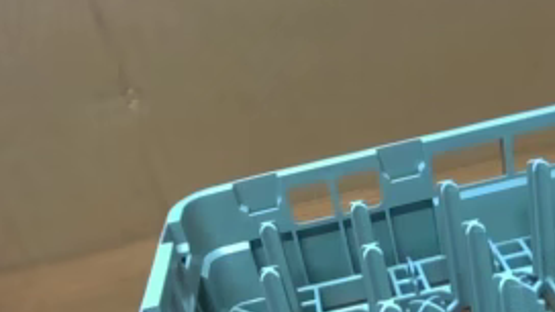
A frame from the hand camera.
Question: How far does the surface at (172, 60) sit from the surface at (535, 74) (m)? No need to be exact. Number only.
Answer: 0.32

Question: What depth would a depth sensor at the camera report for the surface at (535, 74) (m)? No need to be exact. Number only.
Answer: 0.59

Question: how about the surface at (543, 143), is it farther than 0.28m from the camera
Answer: Yes

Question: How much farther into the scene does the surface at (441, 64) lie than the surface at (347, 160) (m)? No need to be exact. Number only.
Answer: 0.17

